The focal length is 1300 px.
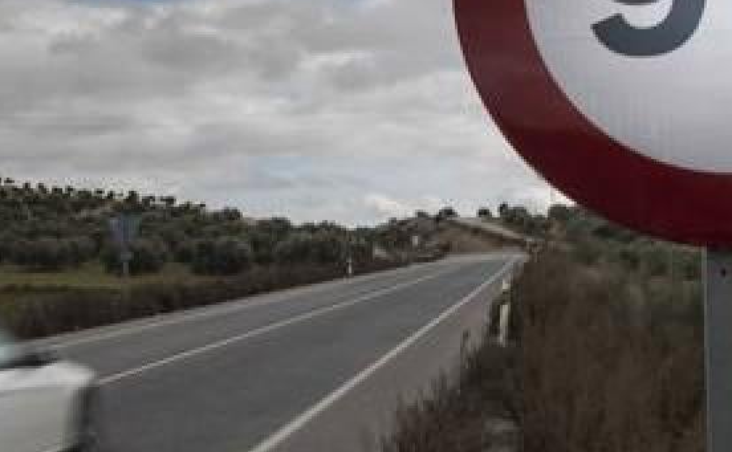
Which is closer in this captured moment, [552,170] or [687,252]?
[552,170]

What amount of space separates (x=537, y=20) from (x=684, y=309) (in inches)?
614

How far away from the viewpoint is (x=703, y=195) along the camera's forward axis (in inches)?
63.0

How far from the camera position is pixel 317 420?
14532 millimetres

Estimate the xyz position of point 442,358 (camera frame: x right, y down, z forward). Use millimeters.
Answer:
(1192, 2097, 21246)

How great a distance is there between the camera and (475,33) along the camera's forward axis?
1766 millimetres

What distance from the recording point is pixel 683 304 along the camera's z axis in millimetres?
17107

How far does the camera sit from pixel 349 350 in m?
23.1

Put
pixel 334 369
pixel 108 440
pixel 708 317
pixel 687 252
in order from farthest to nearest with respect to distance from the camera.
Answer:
1. pixel 687 252
2. pixel 334 369
3. pixel 108 440
4. pixel 708 317

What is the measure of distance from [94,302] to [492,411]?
758 inches

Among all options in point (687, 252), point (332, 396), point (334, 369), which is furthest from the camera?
point (687, 252)

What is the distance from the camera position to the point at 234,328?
28396 mm

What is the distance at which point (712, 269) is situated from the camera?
5.24 ft

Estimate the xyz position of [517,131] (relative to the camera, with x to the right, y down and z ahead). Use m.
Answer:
(0.20, -0.13, 1.74)

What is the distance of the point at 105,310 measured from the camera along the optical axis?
31797 mm

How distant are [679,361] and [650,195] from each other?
10102 mm

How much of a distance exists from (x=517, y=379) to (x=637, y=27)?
12.3m

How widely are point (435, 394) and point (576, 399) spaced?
324 centimetres

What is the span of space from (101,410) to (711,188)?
12469 mm

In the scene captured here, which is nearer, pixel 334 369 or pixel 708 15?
pixel 708 15

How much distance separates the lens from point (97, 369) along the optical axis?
65.5 feet

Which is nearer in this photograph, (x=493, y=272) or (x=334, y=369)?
(x=334, y=369)

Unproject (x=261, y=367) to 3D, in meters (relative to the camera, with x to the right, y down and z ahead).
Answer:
(-1.59, 2.15, 19.97)
